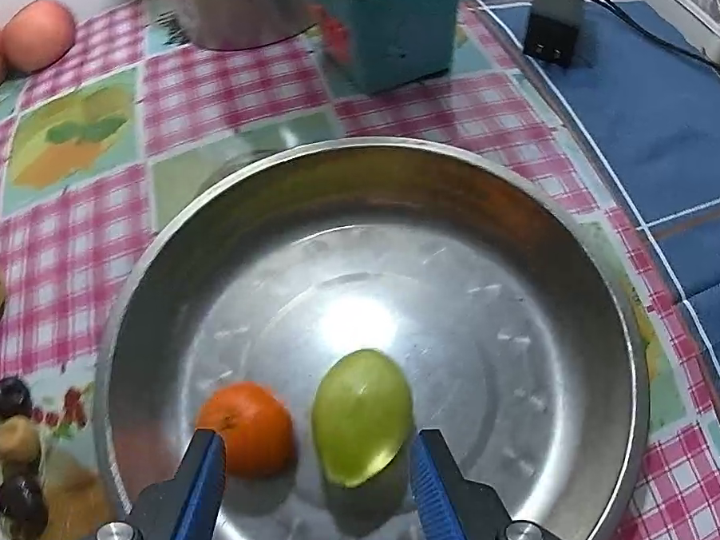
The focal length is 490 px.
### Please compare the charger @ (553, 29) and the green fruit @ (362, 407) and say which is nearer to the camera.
green fruit

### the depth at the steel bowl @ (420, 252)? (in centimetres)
23.3

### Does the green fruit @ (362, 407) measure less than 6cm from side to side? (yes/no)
Yes

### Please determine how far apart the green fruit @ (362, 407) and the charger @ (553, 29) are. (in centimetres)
27.5

